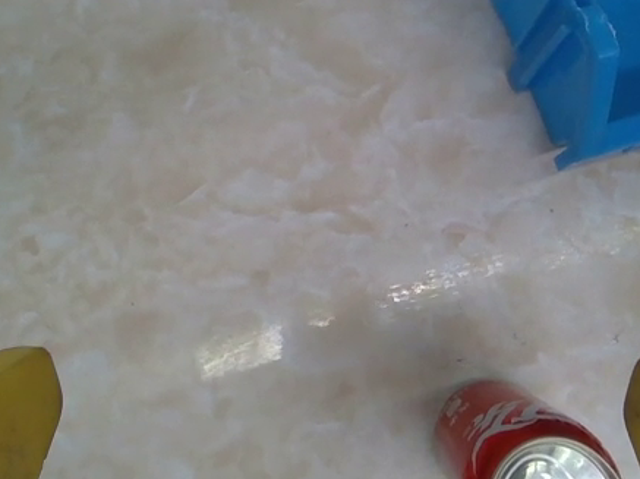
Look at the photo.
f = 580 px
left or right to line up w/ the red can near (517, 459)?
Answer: Right
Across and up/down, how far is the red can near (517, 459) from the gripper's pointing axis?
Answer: Right 6.9 cm, down 12.7 cm
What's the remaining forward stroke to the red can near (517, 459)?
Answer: Approx. 8.3 cm
